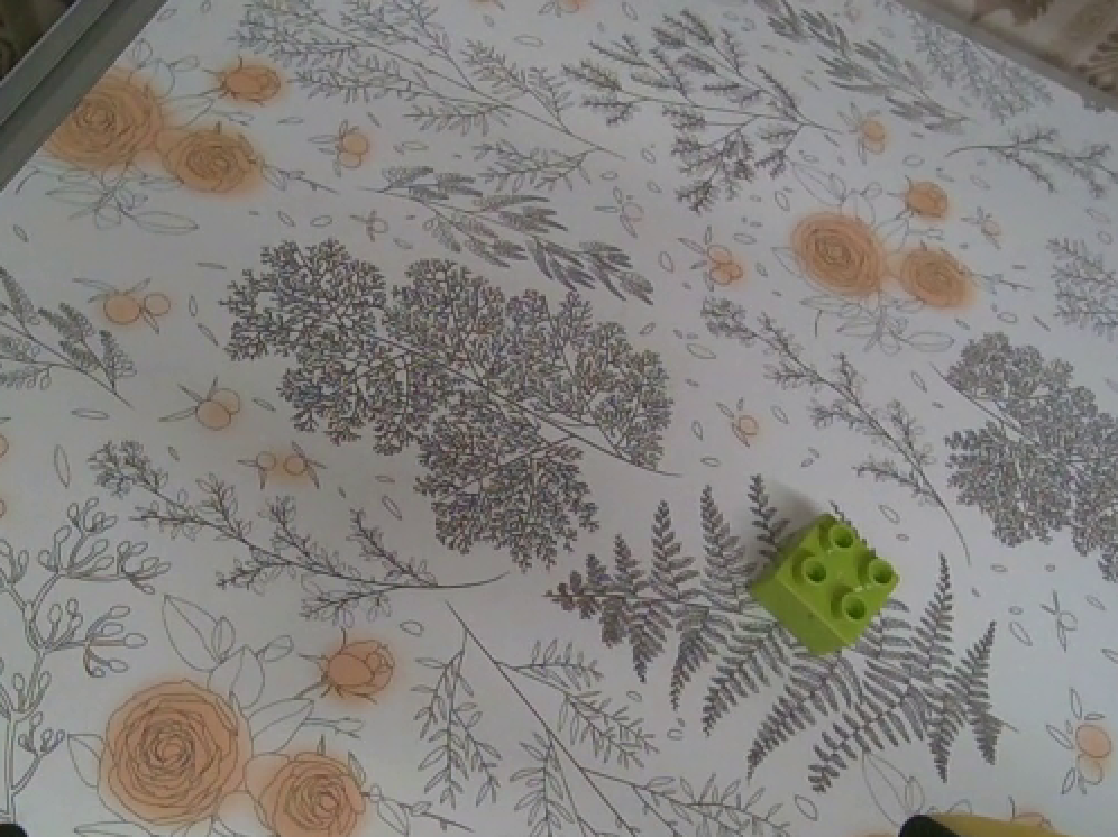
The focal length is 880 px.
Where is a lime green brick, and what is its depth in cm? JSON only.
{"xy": [829, 582], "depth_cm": 27.1}
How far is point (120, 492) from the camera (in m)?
0.264
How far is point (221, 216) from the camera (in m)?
0.301
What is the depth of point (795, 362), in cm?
32.3
